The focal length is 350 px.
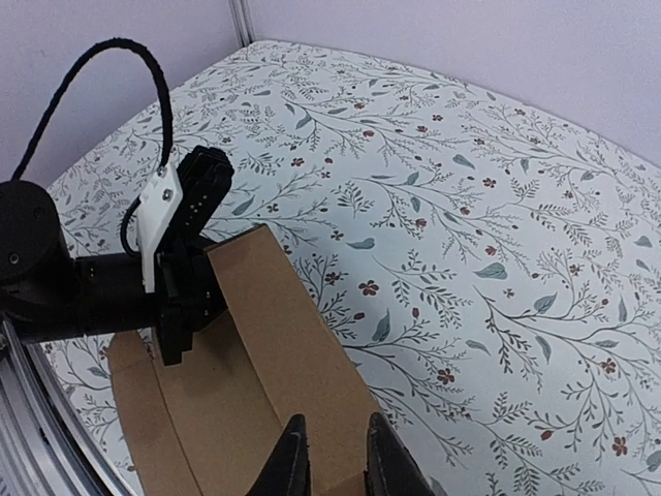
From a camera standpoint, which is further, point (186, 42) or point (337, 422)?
point (186, 42)

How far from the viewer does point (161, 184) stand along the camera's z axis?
190 millimetres

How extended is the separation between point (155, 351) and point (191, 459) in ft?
0.335

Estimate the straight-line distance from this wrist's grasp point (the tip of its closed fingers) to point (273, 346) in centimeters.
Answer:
10.7

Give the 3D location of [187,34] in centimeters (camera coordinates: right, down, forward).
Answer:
(-31.3, -45.7, 62.6)

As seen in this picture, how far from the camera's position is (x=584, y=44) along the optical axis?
36.1cm

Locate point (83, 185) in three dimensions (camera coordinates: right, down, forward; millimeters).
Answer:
(-400, -97, 465)

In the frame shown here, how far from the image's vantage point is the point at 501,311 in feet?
0.949

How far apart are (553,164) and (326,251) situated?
324mm

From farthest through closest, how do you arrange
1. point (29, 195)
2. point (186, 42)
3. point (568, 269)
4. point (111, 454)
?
point (186, 42) → point (568, 269) → point (111, 454) → point (29, 195)

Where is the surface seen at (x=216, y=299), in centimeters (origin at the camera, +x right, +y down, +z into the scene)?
(-8.7, 4.1, 25.5)

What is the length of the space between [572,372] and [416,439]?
0.151 m

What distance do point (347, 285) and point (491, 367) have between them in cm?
14.8

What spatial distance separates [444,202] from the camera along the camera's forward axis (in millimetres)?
372

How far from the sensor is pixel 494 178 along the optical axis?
1.272 feet

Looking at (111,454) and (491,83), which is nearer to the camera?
(111,454)

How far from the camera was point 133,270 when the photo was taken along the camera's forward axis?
0.214m

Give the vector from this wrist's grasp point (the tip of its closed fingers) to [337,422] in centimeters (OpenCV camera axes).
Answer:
(0.2, 3.8, 7.2)

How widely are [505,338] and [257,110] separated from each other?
469 millimetres

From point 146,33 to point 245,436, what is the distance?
715 millimetres

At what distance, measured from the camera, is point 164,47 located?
1.964 ft

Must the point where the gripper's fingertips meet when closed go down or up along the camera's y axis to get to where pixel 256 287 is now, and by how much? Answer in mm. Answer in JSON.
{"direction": "up", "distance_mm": 26}

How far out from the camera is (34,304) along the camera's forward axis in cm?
15.3

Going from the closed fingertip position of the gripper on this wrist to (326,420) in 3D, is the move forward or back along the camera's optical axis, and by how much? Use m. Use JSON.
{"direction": "forward", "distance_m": 0.073}

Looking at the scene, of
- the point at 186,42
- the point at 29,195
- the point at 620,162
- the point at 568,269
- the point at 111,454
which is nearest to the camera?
the point at 29,195

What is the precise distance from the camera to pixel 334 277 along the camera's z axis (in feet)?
1.075

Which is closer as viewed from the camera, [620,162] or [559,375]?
[559,375]
